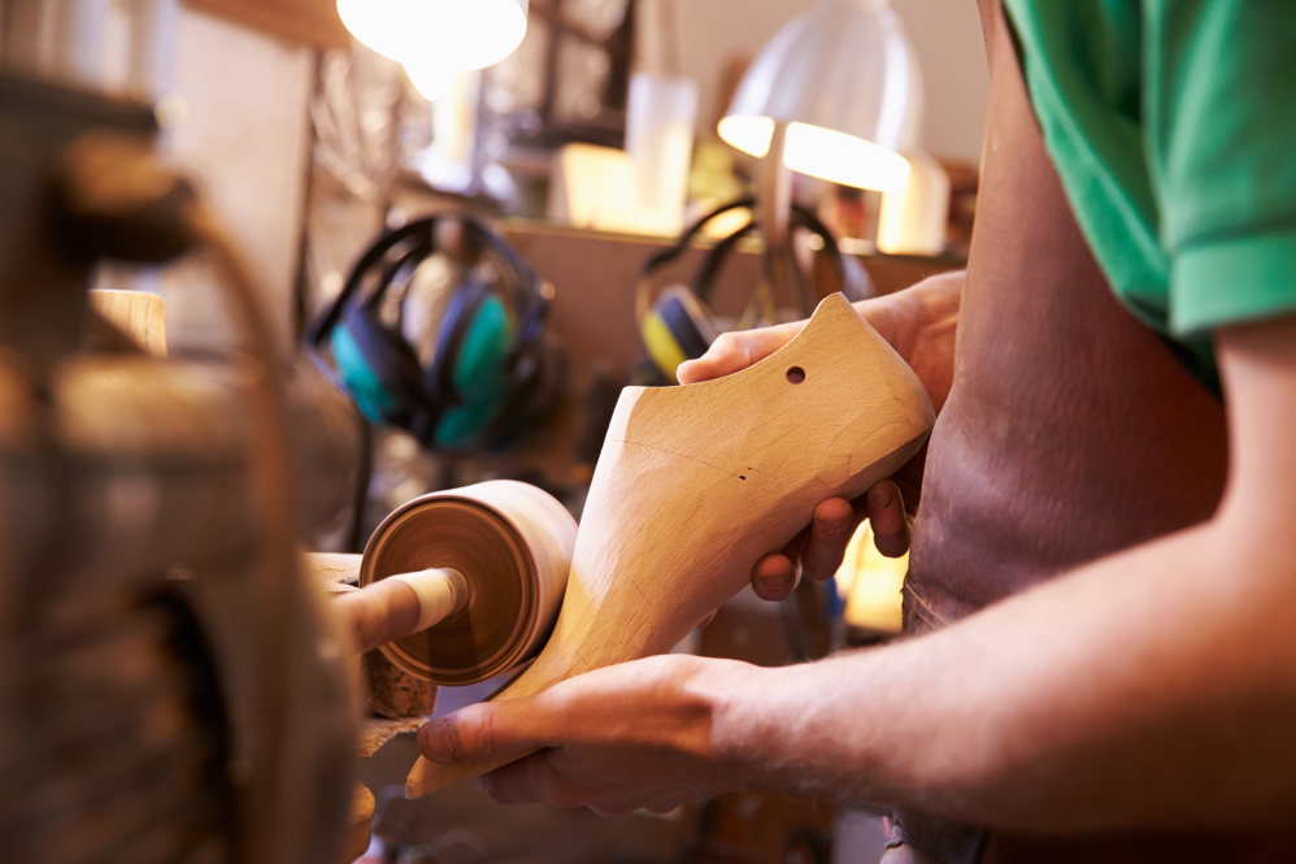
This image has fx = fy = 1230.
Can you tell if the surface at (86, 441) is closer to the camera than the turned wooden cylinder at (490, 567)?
Yes
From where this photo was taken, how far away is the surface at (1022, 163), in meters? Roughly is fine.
0.47 meters
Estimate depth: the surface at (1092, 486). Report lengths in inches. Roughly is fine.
18 inches
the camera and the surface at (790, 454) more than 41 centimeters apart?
Yes
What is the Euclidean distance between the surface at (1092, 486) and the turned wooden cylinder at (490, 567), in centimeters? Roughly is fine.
27 centimeters
